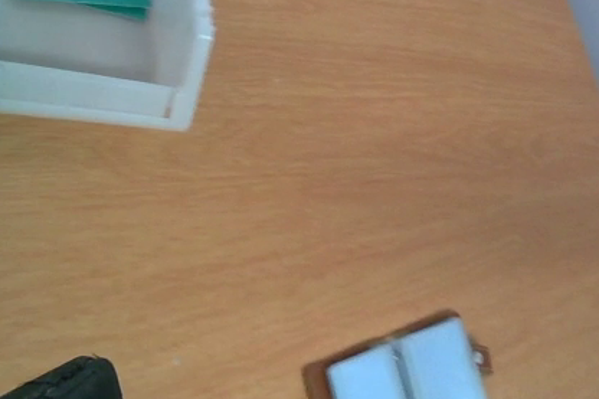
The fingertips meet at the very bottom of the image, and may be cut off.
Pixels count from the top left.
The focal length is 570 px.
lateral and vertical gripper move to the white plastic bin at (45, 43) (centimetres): left 21.7 / up 0.1
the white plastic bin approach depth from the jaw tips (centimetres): 28.6
